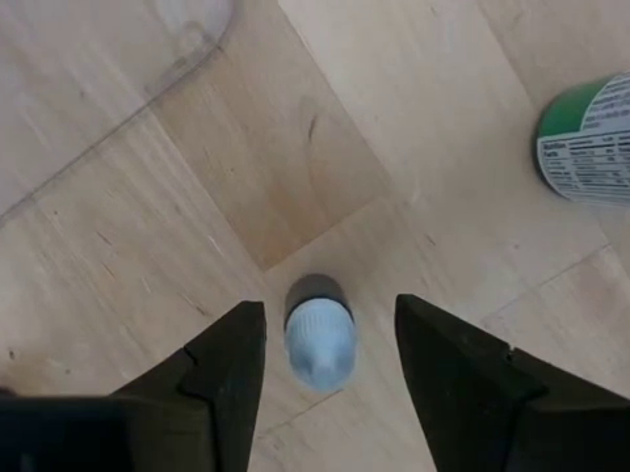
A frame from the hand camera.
Tell me if the spot at (150, 262) is beyond 5.9 centimeters from the camera. Yes or no? -> Yes.
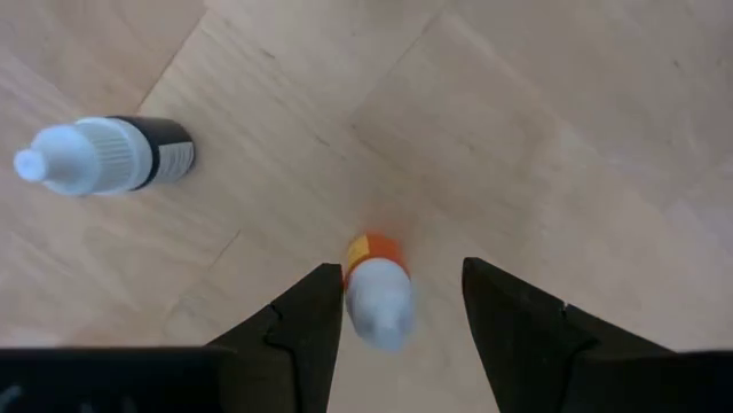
Tell me if the spot at (75, 135) is beyond 3 centimeters from the camera. Yes or no? -> Yes.
